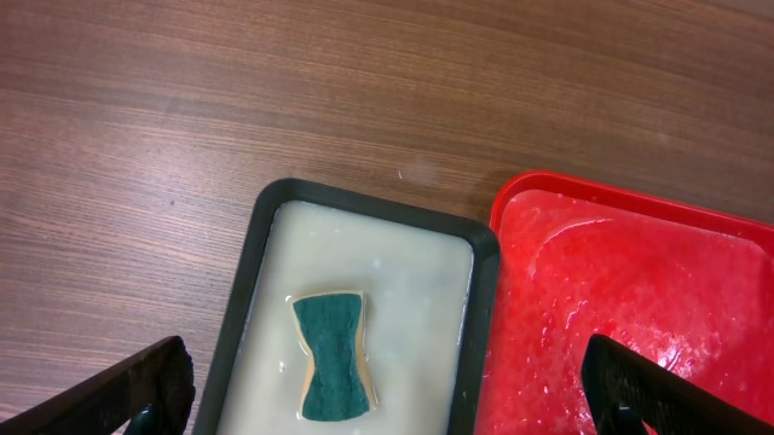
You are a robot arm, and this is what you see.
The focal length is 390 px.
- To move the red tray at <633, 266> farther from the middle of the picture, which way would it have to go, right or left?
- right
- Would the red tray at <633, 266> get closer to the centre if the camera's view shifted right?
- yes
